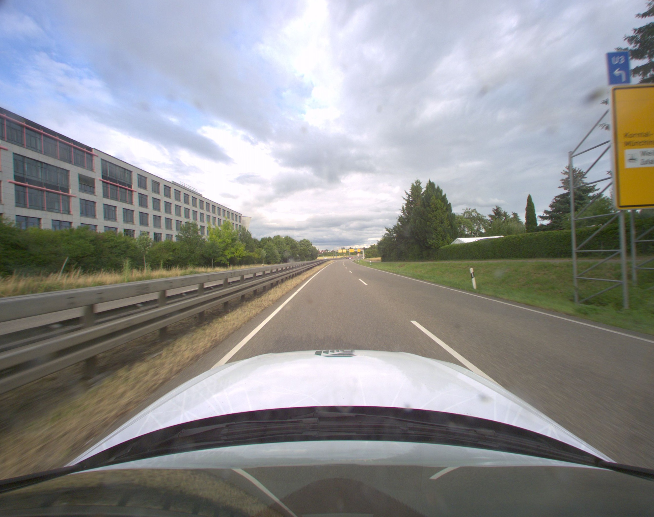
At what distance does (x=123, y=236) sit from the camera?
108 ft

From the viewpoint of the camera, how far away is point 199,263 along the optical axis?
151ft

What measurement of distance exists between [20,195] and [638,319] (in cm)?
4816

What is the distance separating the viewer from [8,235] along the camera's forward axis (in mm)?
19119

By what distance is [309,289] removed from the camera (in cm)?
1227

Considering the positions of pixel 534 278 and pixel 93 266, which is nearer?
pixel 534 278

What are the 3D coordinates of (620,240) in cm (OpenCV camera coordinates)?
(1634, -91, 1385)

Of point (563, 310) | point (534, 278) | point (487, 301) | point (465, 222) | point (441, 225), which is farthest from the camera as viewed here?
point (465, 222)

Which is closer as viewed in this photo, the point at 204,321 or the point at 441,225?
the point at 204,321

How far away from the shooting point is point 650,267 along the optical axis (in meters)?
8.12

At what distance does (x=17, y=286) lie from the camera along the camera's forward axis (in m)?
12.6

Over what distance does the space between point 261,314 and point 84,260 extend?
95.6ft

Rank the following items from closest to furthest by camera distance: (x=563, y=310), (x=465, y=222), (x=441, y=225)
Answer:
1. (x=563, y=310)
2. (x=441, y=225)
3. (x=465, y=222)

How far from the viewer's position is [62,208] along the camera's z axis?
31652 millimetres

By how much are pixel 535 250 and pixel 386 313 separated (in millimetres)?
19571

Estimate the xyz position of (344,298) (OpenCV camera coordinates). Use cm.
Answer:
(47, 155, 924)

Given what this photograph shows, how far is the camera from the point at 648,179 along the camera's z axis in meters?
6.44

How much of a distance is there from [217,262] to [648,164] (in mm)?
55058

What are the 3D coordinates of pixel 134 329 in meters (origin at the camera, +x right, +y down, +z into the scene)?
(-2.71, 0.98, 3.35)

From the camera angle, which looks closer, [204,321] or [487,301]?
[204,321]

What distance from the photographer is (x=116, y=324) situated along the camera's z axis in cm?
306

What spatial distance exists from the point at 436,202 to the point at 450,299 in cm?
3134

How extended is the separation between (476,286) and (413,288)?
9.54 ft
